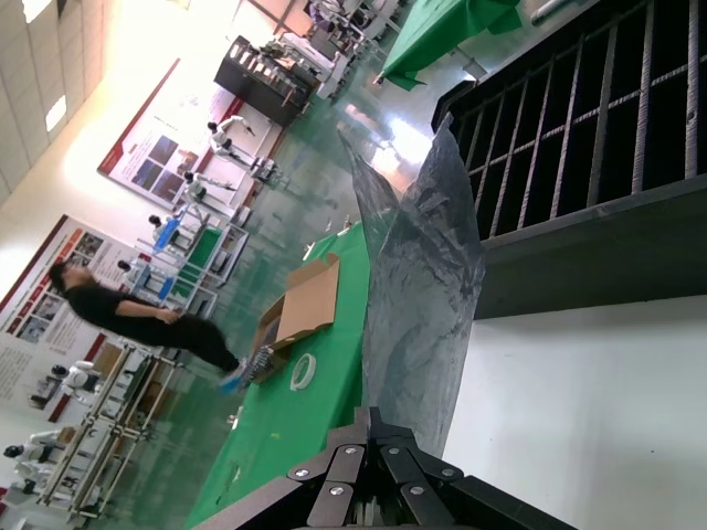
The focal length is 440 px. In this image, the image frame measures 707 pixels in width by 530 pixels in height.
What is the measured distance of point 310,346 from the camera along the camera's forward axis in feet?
3.635

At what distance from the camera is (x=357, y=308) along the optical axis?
1.004 meters

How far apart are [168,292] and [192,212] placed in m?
1.342

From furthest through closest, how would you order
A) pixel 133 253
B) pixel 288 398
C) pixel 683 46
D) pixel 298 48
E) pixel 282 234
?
pixel 133 253 > pixel 298 48 > pixel 282 234 > pixel 288 398 > pixel 683 46

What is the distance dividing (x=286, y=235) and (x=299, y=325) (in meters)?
4.220

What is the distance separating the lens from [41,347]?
6485mm

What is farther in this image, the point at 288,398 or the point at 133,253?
the point at 133,253

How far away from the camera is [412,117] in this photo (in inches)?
142.40

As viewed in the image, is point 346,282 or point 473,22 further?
point 473,22

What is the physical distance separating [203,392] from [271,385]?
4181 mm

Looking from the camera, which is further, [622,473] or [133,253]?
[133,253]

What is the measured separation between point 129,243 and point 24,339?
204.0cm

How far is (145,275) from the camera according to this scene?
630.4 cm

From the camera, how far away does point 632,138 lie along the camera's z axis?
17.17 inches

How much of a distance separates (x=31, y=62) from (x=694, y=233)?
7056mm

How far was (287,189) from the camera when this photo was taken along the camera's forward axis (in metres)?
6.371

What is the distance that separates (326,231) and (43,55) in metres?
4.599

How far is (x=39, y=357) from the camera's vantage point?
6465mm

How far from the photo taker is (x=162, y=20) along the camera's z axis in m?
7.386

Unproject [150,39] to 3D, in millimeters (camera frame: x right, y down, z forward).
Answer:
(-3433, -3847, 7373)

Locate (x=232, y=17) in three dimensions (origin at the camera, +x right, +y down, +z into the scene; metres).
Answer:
(-2.066, -4.306, 7.522)

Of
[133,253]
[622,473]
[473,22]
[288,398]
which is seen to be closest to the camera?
[622,473]

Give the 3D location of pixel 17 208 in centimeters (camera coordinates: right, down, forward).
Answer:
(-507.4, -83.5, 652.2)
